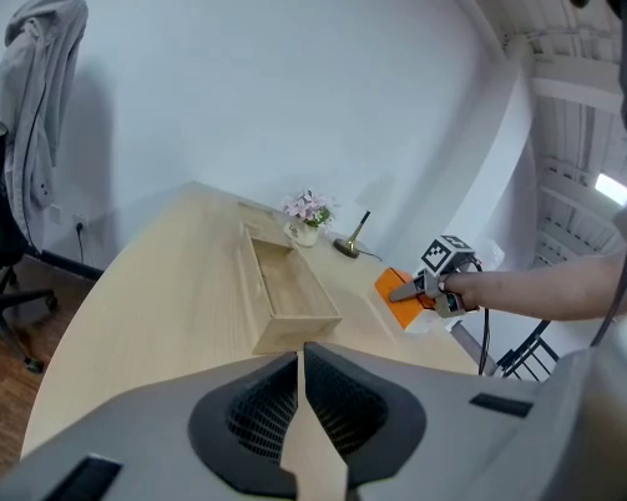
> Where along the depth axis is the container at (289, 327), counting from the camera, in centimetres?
22.1 centimetres
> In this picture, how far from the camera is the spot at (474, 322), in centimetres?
326.5 centimetres
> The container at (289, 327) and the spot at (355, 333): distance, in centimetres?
21.3 centimetres
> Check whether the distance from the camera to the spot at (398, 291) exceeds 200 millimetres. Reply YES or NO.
YES
